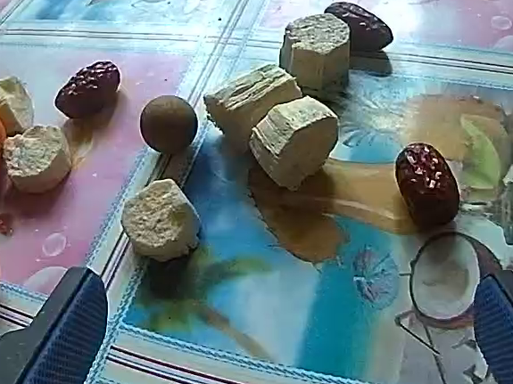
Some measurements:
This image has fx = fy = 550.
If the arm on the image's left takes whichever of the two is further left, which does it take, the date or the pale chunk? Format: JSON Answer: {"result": "the pale chunk"}
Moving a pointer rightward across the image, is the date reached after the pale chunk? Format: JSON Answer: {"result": "yes"}
